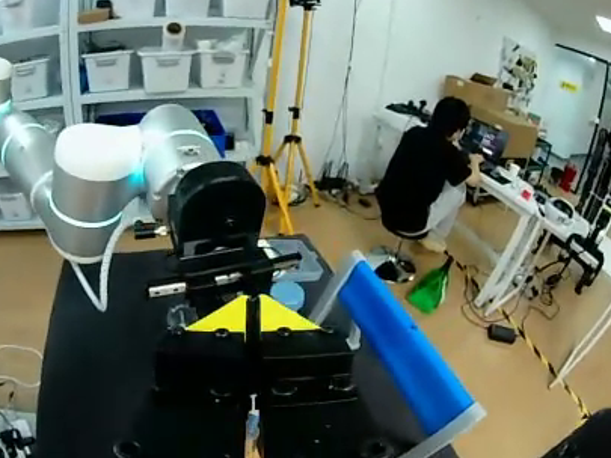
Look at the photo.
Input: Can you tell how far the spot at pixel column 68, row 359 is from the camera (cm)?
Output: The camera is 45.9 cm from the spot at pixel column 68, row 359.
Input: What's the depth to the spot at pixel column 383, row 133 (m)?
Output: Approximately 2.891 m.
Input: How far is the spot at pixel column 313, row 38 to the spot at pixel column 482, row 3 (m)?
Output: About 2.332 m.
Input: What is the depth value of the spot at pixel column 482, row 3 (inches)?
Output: Around 100.8 in.
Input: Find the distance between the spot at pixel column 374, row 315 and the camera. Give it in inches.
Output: Depth: 16.2 in.
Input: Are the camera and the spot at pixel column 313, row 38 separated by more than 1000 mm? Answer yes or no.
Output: yes
